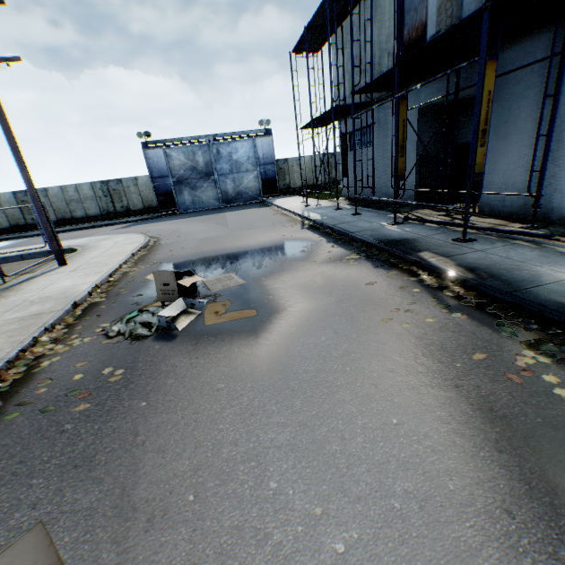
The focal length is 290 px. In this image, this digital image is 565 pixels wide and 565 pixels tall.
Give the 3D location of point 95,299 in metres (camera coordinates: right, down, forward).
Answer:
(-4.57, 0.42, 7.02)

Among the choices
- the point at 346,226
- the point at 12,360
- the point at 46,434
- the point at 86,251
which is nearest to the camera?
the point at 46,434

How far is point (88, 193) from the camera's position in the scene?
83.1ft

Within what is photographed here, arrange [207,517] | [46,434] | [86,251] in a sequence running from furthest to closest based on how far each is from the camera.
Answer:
[86,251] → [46,434] → [207,517]

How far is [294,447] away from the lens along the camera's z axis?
2.63 meters

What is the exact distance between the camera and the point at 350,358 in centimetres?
375

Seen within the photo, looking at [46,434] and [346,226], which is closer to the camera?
[46,434]

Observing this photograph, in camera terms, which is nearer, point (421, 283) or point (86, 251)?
point (421, 283)

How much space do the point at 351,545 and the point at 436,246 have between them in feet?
22.2

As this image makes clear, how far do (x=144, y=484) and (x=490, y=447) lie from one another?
296 centimetres

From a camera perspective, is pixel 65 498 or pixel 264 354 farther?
pixel 264 354

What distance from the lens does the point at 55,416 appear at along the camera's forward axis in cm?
340

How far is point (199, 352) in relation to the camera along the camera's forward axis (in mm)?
4302

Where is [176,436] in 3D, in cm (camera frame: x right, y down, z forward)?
(-108, 156, 292)

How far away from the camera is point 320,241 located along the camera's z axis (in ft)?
32.3

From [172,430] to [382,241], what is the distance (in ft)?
23.1

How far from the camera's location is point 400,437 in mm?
2607

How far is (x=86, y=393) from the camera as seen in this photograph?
12.2 ft

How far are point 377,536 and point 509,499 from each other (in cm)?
100

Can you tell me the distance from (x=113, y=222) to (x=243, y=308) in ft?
76.3

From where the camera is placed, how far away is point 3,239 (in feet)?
74.1

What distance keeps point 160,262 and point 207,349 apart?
6429 mm

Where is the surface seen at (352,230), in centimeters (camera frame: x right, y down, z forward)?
(243, -179, 990)
